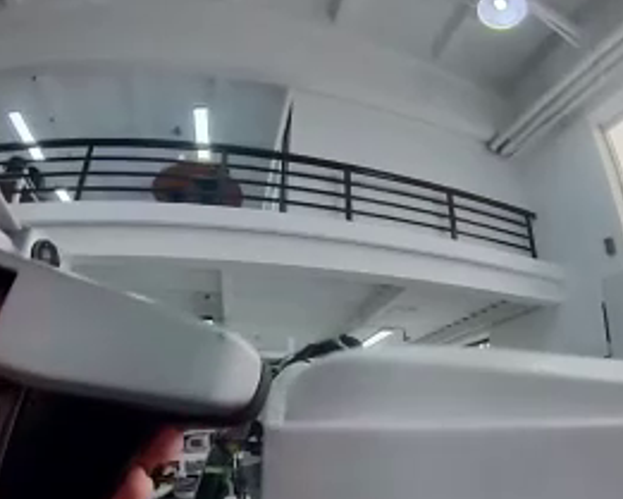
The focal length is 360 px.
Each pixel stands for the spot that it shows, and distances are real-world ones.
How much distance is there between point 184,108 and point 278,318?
298.6 cm

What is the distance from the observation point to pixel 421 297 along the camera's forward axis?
3.747 m

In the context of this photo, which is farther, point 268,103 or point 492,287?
point 268,103

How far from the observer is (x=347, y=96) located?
4.020 m

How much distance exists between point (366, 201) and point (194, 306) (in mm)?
2190

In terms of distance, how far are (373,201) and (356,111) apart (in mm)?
1203

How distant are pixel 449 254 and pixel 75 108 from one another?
5.067 metres

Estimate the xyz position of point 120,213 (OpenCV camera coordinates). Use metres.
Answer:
(-1.441, -0.332, 2.746)

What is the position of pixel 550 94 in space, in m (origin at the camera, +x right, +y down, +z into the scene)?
(2.404, -1.814, 3.480)

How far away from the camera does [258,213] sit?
2.969 meters

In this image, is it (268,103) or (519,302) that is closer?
(519,302)

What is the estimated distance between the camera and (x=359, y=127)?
3945 mm

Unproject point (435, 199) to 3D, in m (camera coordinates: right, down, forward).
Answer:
(1.224, -0.545, 3.636)

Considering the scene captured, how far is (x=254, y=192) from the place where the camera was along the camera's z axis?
3.600 metres

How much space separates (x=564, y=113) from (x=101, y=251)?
466.8cm

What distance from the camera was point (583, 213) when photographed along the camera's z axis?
329.6cm

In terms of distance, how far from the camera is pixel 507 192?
399.5 centimetres

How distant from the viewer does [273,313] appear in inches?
167.45

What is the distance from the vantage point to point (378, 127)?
399.3cm

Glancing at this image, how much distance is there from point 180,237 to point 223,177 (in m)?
0.765
